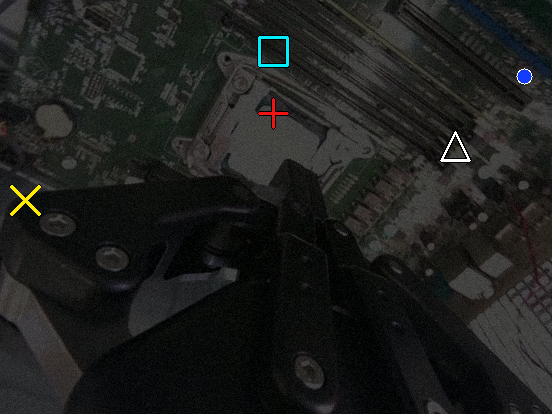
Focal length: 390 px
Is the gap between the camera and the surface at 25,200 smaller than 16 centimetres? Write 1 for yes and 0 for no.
1
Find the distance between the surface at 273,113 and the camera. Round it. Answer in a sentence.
The surface at 273,113 appears at a camera distance of 21 centimetres.
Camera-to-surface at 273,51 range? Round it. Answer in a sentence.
The distance from the camera to the surface at 273,51 is 20 centimetres.
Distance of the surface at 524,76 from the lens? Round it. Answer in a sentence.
From the viewpoint of this photo, the surface at 524,76 is 21 centimetres away.
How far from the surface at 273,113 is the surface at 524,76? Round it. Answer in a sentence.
The distance from the surface at 524,76 to the surface at 273,113 is 14 centimetres.
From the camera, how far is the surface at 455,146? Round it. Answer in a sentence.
The range from the camera to the surface at 455,146 is 21 centimetres.
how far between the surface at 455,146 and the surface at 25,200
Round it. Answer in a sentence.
From the surface at 455,146 to the surface at 25,200 it is 21 centimetres.
